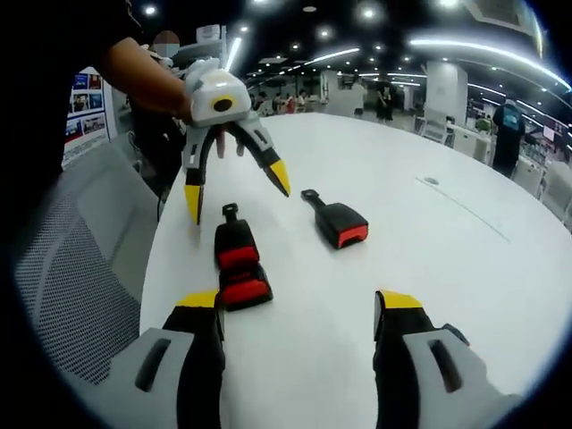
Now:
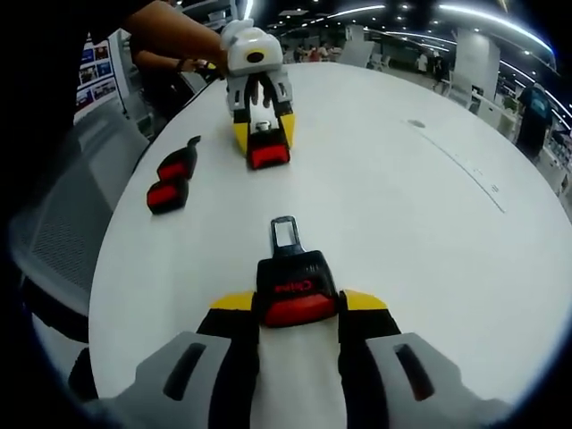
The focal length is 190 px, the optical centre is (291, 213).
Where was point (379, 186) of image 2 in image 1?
[432, 249]
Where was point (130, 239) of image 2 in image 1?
hidden
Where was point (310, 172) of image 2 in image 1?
[380, 245]
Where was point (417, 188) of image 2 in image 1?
[453, 243]
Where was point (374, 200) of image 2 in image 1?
[434, 262]
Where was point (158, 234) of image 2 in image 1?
[243, 332]
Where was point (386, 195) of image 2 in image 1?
[439, 255]
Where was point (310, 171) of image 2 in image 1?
[379, 245]
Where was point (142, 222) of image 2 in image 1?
hidden
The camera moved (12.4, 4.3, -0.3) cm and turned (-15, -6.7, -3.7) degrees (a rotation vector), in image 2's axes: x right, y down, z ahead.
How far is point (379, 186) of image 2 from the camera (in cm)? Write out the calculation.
In image 1: (432, 249)
Lens distortion: too large to triangulate
Estimated depth: about 20.2 cm
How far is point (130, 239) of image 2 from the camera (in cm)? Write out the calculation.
In image 1: hidden, so can't triangulate
Estimated depth: about 18.1 cm
